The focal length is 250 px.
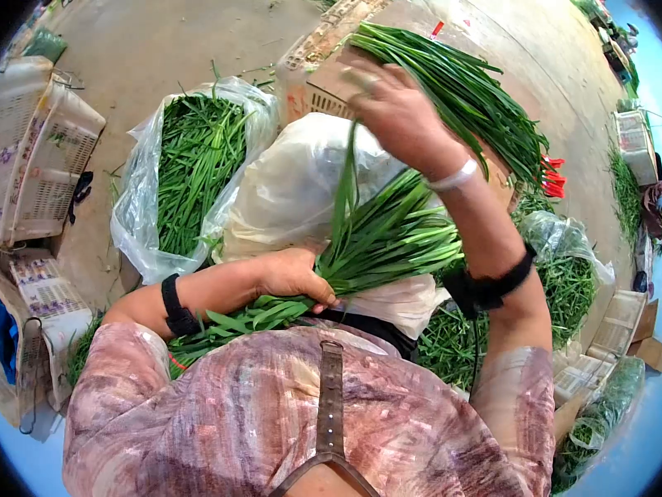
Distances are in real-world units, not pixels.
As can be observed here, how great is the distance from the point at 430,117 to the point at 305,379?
0.904 feet

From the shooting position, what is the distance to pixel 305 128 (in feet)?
1.081

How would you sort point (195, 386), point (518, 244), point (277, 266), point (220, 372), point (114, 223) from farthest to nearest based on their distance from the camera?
point (114, 223) > point (277, 266) > point (518, 244) > point (220, 372) > point (195, 386)

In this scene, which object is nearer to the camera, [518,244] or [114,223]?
[518,244]

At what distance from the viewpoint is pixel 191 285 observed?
25.7 cm

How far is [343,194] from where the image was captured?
279 mm

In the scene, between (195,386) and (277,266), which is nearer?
(195,386)

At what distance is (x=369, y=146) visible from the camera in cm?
31.9

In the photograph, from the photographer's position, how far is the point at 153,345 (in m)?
0.194

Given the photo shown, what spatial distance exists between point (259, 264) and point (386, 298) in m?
0.182

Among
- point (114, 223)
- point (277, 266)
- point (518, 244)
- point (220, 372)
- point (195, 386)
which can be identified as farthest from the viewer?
point (114, 223)

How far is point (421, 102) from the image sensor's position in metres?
0.214

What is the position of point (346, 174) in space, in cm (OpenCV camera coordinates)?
(1.7, -8.2, 27.6)

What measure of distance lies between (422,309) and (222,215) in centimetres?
42.8

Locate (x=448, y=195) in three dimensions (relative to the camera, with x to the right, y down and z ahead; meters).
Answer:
(0.115, -0.053, 0.227)

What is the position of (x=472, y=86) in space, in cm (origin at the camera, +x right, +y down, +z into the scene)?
(26.8, -31.0, 35.5)

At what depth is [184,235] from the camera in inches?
22.55

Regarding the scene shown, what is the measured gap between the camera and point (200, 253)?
456mm

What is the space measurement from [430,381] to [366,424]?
83mm

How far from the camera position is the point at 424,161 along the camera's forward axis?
22.4 centimetres

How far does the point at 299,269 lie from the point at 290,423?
161 millimetres

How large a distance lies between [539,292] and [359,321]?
0.257 meters
